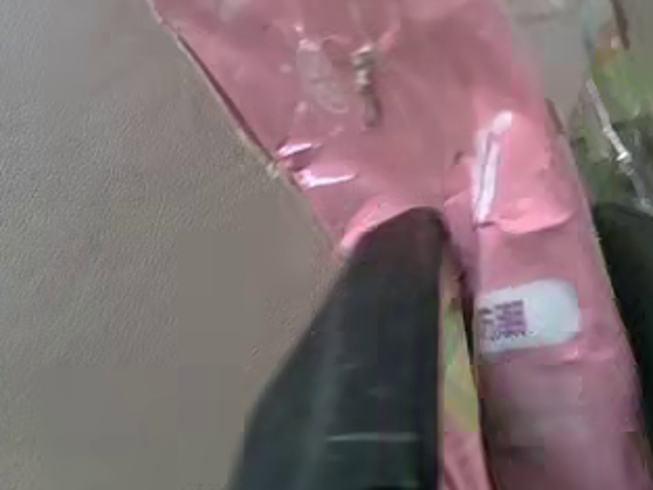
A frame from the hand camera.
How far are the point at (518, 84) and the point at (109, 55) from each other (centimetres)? Approx. 7.7 centimetres
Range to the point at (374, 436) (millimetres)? Approx. 63 millimetres
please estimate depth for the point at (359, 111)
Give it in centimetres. Approx. 10.3 centimetres
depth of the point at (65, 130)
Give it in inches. Approx. 5.3 inches
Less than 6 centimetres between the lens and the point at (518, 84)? No
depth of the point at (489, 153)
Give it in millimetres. Approx. 84 millimetres
